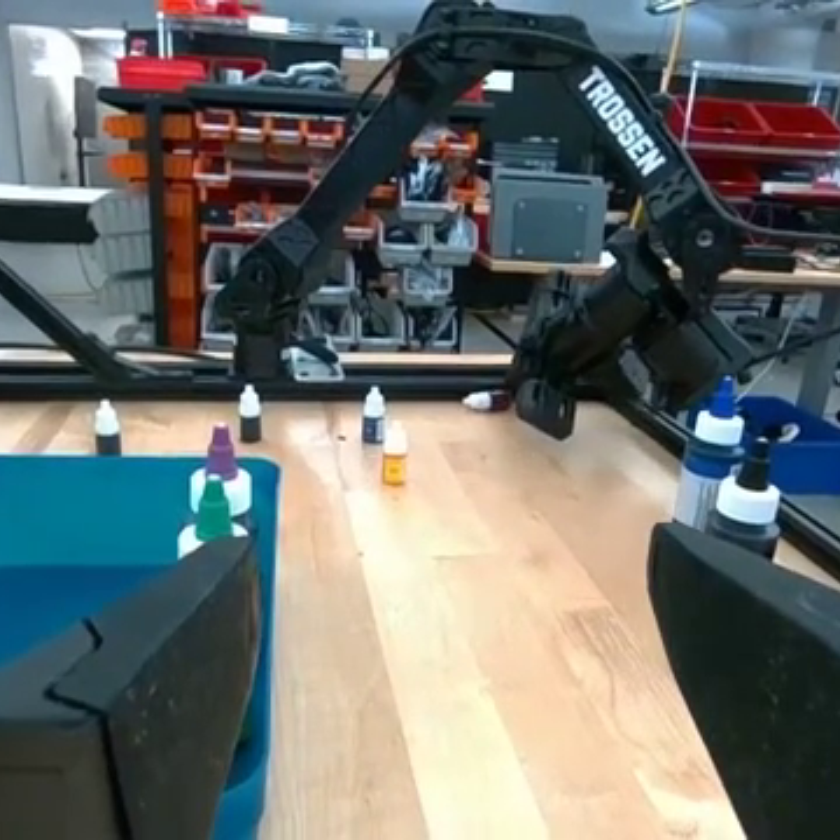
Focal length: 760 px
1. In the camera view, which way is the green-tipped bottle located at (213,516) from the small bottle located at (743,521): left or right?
Left.
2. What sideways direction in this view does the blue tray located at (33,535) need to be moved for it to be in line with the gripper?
Right.
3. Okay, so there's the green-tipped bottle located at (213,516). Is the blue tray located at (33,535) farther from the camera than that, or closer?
Farther.
